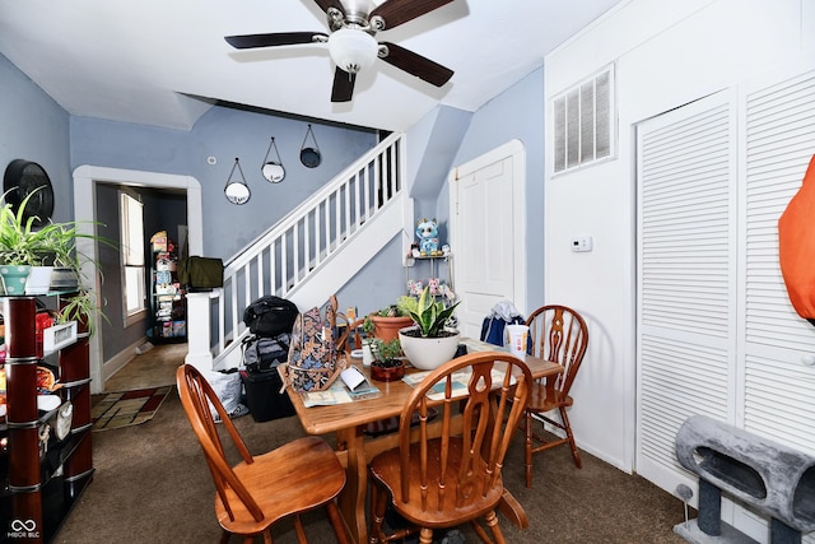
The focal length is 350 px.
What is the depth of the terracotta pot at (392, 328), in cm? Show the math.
Endpoints: (371, 321), (413, 322)
Physical size ≈ 20.5 cm
Size in pixels = √((413 - 371)² + (322 - 321)²) = 42 px
Distance = focal length · physical size / size in pixels = 350 · 20.5 / 42 = 170.8 cm
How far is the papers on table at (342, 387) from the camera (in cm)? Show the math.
Endpoints: (304, 405), (377, 388)
Physical size ≈ 28.2 cm
Size in pixels = √((377 - 304)² + (405 - 388)²) = 75 px
Distance = focal length · physical size / size in pixels = 350 · 28.2 / 75 = 131.6 cm
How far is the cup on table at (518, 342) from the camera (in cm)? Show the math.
Endpoints: (519, 324), (517, 357)
Physical size ≈ 15.7 cm
Size in pixels = √((519 - 517)² + (357 - 324)²) = 33 px
Distance = focal length · physical size / size in pixels = 350 · 15.7 / 33 = 166.5 cm
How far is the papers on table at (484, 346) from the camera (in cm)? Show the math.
Endpoints: (460, 341), (508, 352)
Physical size ≈ 26.9 cm
Size in pixels = √((508 - 460)² + (352 - 341)²) = 49 px
Distance = focal length · physical size / size in pixels = 350 · 26.9 / 49 = 192.1 cm
